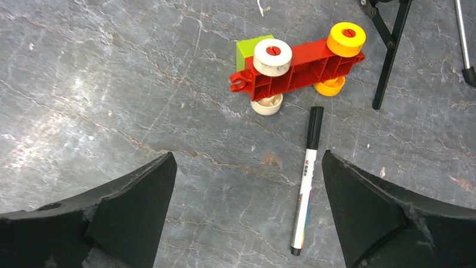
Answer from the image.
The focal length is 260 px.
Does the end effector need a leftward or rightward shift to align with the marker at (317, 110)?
Looks like right.
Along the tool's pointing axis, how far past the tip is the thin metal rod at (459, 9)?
Estimated 205mm.
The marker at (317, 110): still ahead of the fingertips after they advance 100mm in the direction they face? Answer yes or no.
No.
